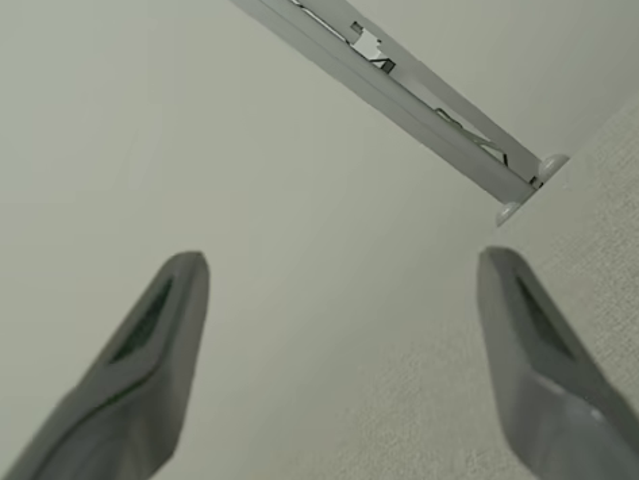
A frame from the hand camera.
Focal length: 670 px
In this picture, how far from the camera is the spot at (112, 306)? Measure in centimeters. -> about 86.3cm
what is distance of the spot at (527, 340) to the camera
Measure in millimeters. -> about 86mm
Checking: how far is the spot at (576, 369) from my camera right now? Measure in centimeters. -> about 8.1cm
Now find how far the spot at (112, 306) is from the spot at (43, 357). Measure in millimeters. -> about 141mm
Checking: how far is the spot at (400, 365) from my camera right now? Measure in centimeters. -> about 46.9cm
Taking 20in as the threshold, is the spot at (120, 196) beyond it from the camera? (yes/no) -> yes
